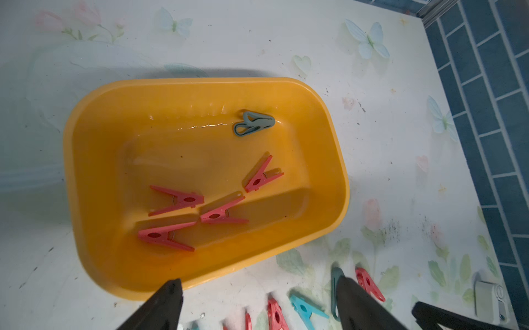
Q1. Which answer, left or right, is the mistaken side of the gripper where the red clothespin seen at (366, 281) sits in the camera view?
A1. left

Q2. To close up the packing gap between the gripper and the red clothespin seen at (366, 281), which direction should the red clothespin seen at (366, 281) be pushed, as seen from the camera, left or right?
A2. left

